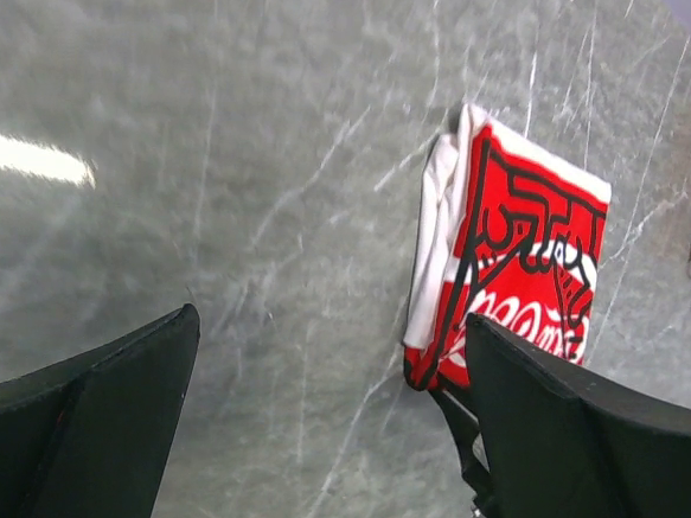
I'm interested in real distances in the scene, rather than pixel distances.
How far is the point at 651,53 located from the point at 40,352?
0.682m

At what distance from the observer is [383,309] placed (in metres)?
0.346

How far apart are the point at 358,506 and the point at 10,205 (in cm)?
30.3

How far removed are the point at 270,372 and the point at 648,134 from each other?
555 mm

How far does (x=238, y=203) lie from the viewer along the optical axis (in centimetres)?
27.6

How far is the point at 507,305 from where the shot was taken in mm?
384

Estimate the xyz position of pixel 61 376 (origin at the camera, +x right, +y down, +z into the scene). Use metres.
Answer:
(-0.055, 0.023, 0.089)

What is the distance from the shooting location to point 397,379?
36.1 cm

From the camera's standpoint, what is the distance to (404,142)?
0.345 metres

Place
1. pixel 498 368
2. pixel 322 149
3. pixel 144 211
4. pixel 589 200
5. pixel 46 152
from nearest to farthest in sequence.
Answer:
1. pixel 498 368
2. pixel 46 152
3. pixel 144 211
4. pixel 322 149
5. pixel 589 200

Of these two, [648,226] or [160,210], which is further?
[648,226]

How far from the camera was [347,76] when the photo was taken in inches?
12.26

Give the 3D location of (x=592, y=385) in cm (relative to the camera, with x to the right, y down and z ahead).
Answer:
(4.7, 2.4, 8.8)

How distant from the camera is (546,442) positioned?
86 mm

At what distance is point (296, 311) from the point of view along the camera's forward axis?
0.304m

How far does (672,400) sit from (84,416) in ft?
2.748

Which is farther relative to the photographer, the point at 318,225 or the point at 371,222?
the point at 371,222

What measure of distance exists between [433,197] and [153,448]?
0.286m

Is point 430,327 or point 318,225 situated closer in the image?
point 318,225

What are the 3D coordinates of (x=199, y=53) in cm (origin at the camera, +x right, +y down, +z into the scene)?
(-8.0, -11.3, 25.6)

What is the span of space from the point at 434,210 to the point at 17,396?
314 mm

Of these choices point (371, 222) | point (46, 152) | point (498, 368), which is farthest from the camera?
point (371, 222)

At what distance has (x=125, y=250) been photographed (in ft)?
0.795
